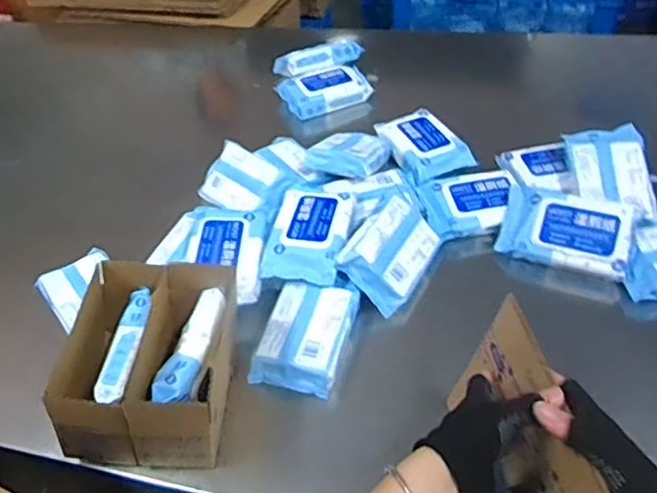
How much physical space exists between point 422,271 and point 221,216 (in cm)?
30.4

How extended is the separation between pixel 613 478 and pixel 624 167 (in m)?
0.583

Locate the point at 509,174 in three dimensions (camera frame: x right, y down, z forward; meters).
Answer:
(0.290, -0.117, 0.960)

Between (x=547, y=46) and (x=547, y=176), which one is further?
(x=547, y=46)

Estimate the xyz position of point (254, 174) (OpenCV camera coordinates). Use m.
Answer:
(-0.120, -0.117, 0.943)

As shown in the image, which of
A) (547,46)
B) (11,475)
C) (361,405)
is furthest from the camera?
(547,46)

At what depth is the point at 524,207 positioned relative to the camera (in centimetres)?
88.0

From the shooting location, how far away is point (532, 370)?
0.542 meters

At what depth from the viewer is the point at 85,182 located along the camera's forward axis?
1697 millimetres

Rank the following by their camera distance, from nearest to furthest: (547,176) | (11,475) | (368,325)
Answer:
(368,325) → (547,176) → (11,475)

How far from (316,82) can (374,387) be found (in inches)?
26.34

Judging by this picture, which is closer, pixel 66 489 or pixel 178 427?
pixel 178 427

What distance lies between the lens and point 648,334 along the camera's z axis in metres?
0.819

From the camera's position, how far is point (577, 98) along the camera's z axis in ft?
6.163

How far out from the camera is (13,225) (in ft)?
5.285

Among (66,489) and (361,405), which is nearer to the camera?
(361,405)

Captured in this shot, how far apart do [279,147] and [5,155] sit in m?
0.972

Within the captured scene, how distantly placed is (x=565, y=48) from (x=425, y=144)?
101.8 cm

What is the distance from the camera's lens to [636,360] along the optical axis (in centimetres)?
80.5

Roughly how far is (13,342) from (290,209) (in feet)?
3.729

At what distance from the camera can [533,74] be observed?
6.384 ft

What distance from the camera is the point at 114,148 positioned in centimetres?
170.8

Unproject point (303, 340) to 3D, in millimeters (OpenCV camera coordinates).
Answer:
(-32, 119, 739)
